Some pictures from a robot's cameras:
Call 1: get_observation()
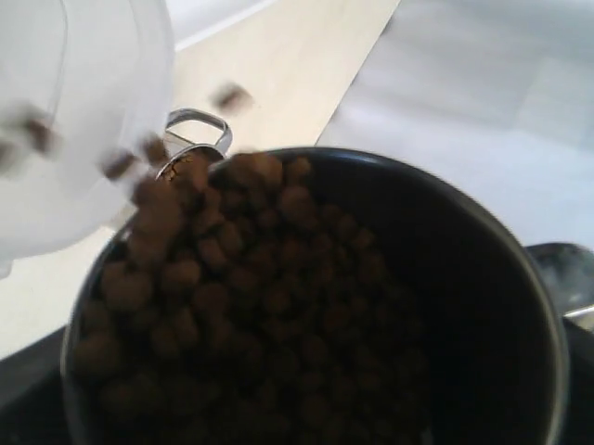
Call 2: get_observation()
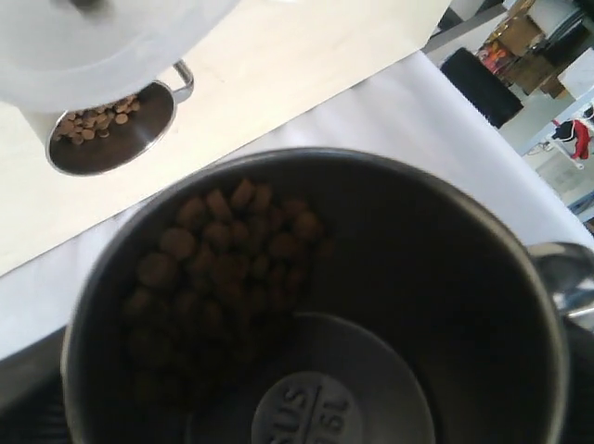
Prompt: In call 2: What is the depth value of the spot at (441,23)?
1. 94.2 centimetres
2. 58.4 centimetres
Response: 1. 94.2 centimetres

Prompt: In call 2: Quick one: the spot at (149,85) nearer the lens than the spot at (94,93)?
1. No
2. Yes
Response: 1. No

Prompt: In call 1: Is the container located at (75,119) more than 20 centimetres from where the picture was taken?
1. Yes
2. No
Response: 2. No

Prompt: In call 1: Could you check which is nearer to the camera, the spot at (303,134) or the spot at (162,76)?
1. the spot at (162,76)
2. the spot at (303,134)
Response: 1. the spot at (162,76)

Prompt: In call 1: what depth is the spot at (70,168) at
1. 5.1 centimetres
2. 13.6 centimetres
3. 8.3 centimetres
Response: 2. 13.6 centimetres

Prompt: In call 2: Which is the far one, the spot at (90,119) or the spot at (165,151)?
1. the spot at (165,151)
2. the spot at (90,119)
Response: 1. the spot at (165,151)

